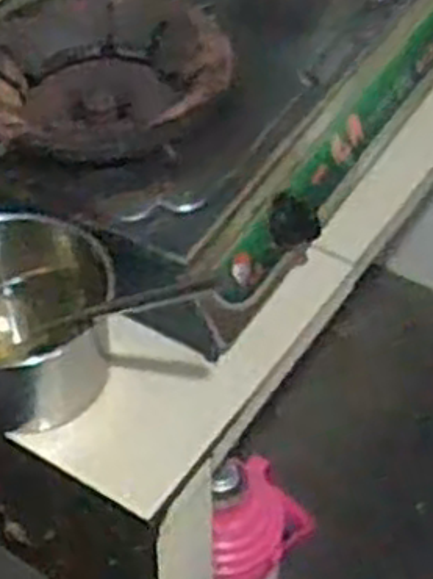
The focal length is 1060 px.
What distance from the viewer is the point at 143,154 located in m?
0.978

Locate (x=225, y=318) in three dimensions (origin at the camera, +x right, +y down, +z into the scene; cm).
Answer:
(0.8, 2.6, 96.7)

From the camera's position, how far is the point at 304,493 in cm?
170.1

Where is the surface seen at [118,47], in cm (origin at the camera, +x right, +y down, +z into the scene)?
(-9.9, -24.1, 107.6)

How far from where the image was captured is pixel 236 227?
961 millimetres

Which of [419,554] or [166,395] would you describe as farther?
[419,554]

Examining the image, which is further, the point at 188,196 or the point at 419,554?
the point at 419,554

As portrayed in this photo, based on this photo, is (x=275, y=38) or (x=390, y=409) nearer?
(x=275, y=38)

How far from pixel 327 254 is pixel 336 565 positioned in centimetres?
72.6

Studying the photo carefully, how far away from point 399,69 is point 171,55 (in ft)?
0.801

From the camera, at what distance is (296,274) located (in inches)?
41.93

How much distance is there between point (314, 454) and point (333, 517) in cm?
10.7

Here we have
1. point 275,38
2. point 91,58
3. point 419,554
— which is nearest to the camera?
point 91,58

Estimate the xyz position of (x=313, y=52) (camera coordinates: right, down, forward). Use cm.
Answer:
(9.3, -23.0, 106.7)

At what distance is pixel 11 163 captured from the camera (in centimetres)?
100.9

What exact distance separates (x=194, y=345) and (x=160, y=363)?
3.7 centimetres

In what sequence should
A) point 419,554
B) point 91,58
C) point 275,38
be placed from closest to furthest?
point 91,58 < point 275,38 < point 419,554

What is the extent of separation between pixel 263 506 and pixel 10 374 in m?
0.496

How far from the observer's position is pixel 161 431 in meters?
0.971

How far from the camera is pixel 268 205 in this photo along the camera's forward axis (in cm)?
99.4

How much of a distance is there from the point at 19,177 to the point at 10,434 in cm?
24.8

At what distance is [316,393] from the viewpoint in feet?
5.731

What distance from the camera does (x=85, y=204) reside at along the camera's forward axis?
0.998 m
